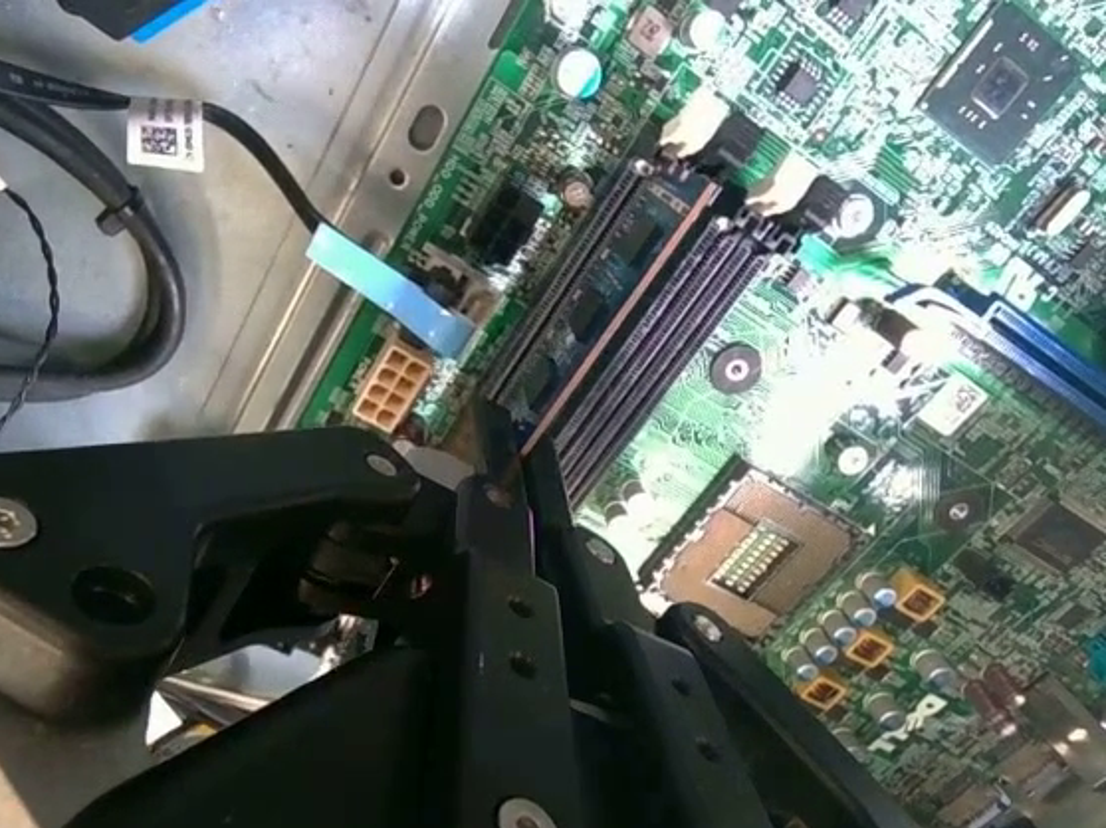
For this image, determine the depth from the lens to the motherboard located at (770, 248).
Around 157 mm.

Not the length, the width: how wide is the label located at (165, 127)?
Around 13 mm.

